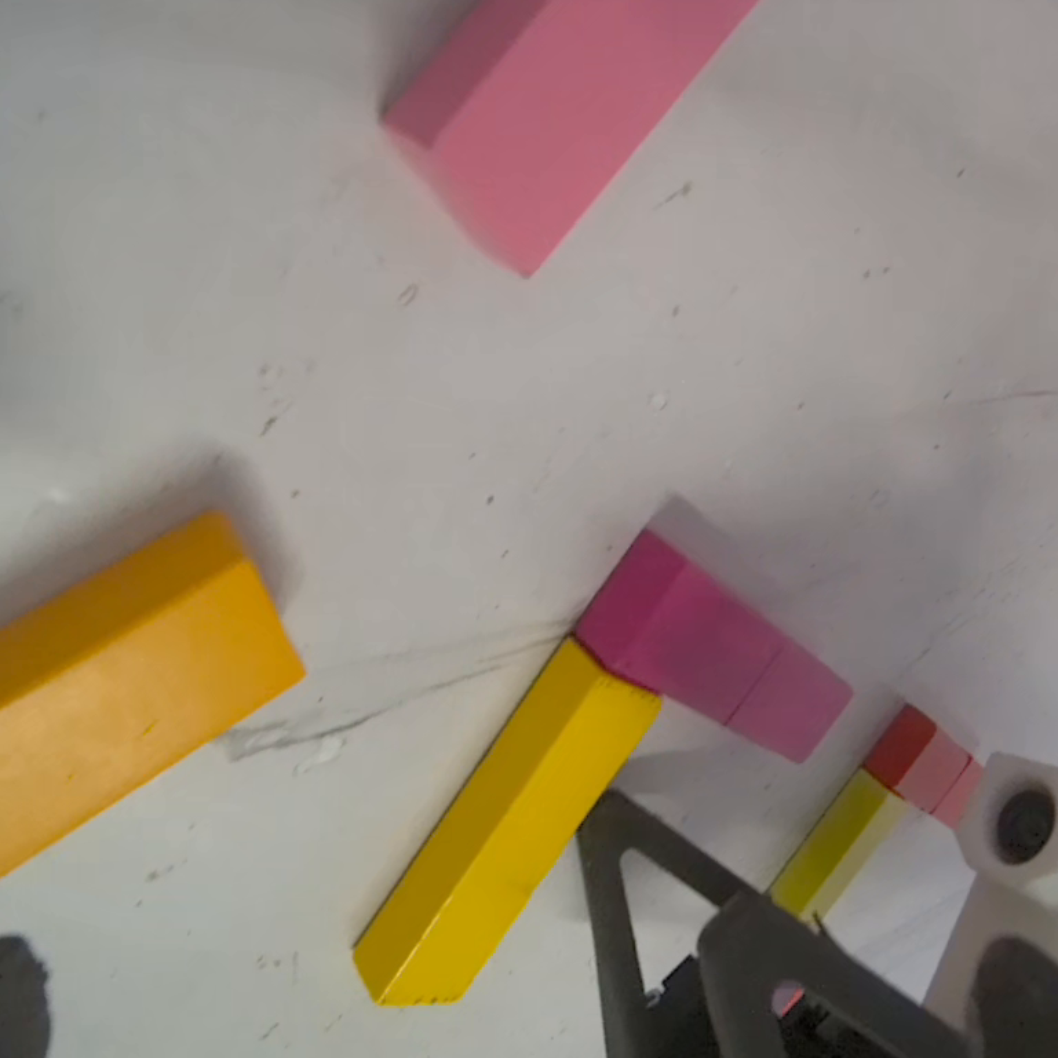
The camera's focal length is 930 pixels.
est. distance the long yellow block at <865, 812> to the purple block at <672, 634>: 7.6 inches
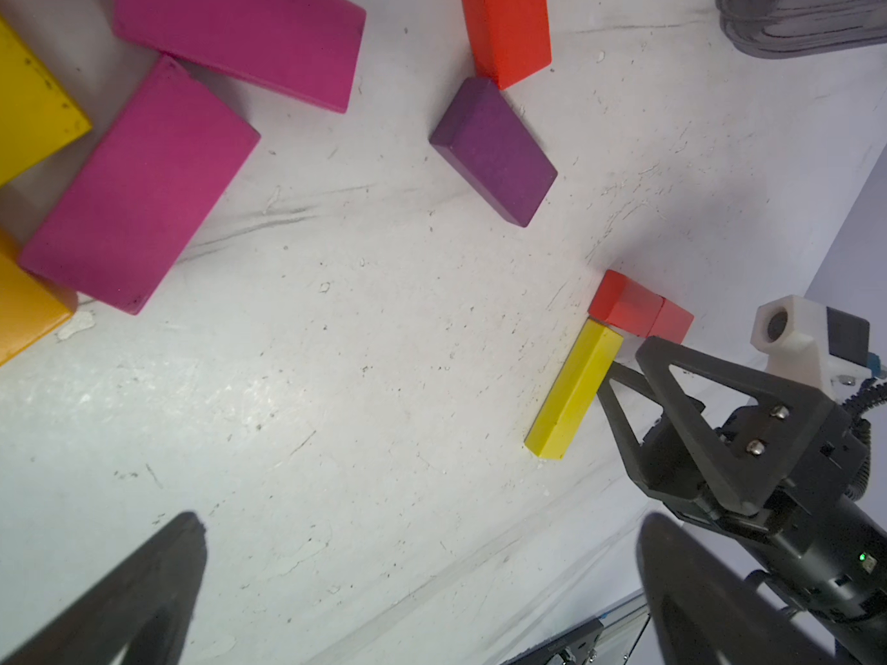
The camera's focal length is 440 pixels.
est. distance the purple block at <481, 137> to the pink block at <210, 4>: 3.8 inches
